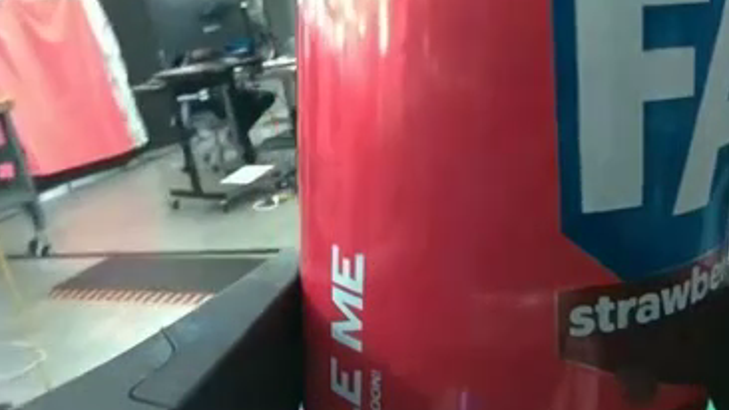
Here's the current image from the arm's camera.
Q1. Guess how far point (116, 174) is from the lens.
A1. around 574.1cm

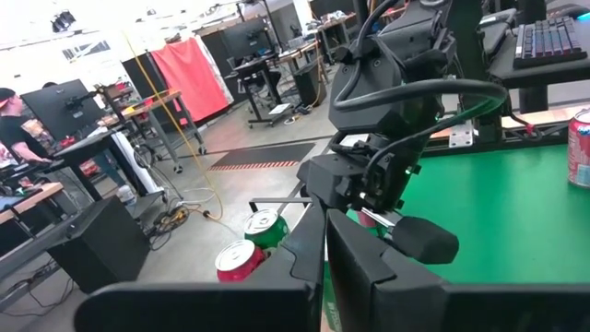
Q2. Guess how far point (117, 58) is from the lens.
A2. around 511.2cm

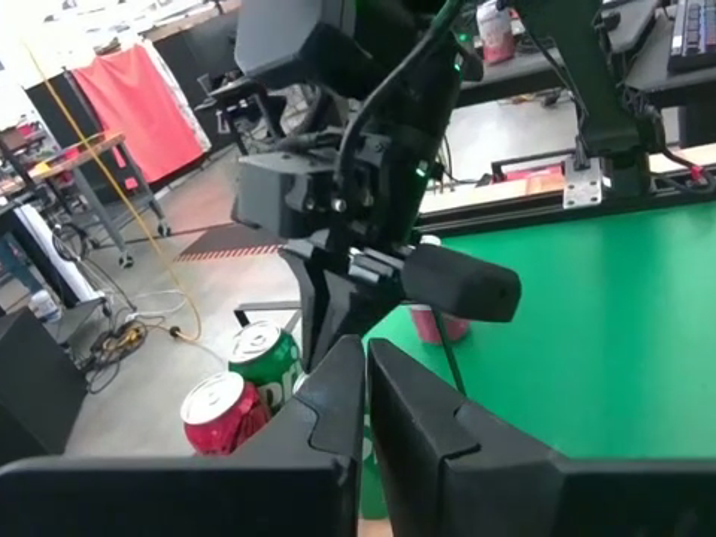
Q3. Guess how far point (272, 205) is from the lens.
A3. around 22.3cm

